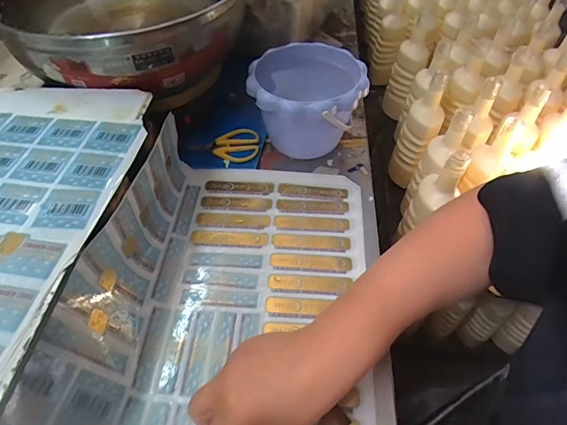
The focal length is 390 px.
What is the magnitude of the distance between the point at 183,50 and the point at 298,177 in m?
0.21

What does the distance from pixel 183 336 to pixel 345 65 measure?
1.302 ft

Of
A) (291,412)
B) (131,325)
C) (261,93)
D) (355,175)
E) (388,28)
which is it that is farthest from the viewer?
(388,28)

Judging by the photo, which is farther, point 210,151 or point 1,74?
point 1,74

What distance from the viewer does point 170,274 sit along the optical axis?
442 mm

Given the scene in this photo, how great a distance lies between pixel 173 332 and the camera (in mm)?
399

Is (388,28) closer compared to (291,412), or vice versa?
(291,412)

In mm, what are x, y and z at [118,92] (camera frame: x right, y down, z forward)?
(-188, -137, 447)

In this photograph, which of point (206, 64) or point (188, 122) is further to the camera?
point (188, 122)

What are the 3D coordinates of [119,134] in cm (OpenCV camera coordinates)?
(-16.6, -8.0, 39.9)

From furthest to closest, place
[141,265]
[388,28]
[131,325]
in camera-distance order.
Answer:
[388,28] > [141,265] > [131,325]

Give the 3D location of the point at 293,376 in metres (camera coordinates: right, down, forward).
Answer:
(0.007, 0.124, 0.296)

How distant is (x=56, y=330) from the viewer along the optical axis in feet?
1.04

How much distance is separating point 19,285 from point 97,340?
8.3 cm

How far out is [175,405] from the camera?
352mm

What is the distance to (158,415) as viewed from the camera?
34.5cm

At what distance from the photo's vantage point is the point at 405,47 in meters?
0.90

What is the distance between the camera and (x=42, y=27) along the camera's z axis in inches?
22.98

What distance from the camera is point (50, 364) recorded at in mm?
308

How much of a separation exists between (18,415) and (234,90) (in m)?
0.50

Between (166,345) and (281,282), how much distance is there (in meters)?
0.13

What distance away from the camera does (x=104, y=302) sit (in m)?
0.37

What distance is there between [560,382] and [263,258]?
0.976 ft
